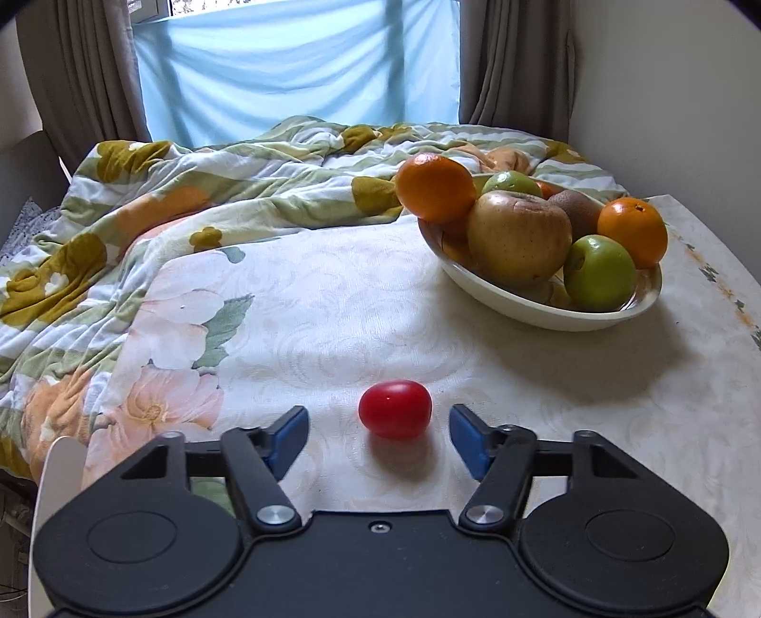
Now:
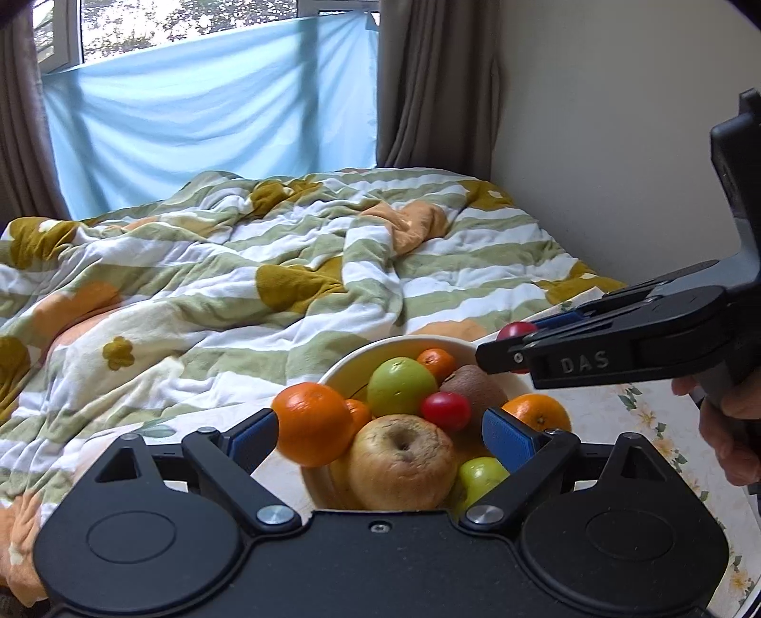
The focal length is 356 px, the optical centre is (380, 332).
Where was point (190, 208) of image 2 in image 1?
[281, 141]
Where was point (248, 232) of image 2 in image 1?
[339, 163]
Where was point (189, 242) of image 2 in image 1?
[283, 161]
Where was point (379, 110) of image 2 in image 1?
[463, 72]
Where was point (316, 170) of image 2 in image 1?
[403, 121]
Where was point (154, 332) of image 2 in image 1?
[246, 224]
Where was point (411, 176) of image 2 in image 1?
[494, 132]
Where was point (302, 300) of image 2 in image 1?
[395, 206]
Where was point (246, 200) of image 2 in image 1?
[337, 137]
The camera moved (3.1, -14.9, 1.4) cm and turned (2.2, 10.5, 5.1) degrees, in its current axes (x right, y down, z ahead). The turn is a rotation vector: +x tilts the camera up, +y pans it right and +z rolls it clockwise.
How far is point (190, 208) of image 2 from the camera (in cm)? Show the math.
In image 1: (281, 141)
Lens distortion: too large to triangulate
Depth by eye ≈ 86.7 cm
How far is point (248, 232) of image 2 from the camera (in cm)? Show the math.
In image 1: (339, 163)
Lens distortion: too large to triangulate
Depth by eye ≈ 84.0 cm
